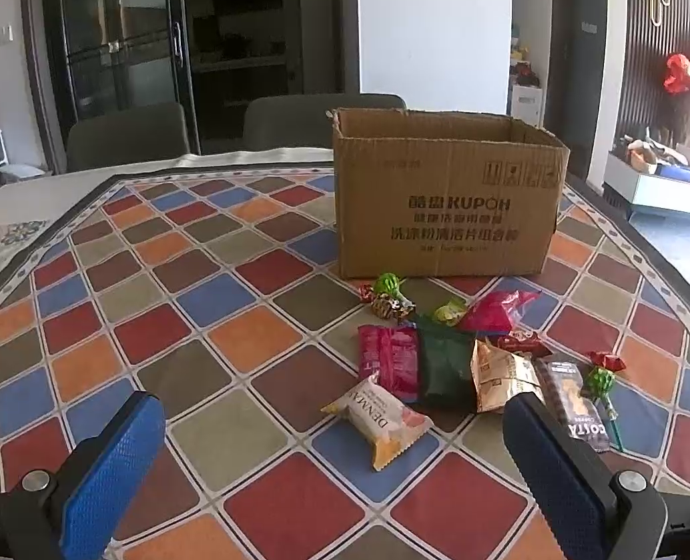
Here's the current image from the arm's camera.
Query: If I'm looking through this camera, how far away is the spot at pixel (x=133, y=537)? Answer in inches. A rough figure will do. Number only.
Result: 8
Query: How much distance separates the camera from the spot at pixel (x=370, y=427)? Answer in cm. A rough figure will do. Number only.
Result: 25
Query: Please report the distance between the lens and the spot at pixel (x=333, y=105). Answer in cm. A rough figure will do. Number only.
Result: 85
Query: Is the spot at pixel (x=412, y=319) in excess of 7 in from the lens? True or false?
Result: true
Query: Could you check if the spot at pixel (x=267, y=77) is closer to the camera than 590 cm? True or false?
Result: true
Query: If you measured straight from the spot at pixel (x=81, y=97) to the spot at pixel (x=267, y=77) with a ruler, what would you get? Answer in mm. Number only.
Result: 1853
